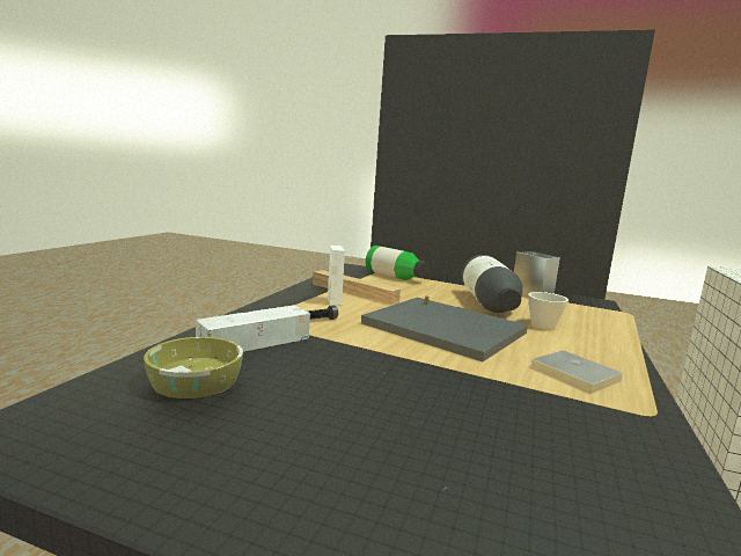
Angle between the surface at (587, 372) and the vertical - 90°
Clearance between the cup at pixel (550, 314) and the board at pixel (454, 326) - 1.3 inches
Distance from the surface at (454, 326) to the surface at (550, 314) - 5.6 inches
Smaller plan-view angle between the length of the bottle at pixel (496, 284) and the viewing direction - 2°
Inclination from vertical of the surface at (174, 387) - 14°
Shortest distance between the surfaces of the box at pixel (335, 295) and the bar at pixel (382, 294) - 1.4 inches
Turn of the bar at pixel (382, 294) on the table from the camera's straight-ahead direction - 55°
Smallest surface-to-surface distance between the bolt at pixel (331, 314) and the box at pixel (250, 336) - 1.2 inches
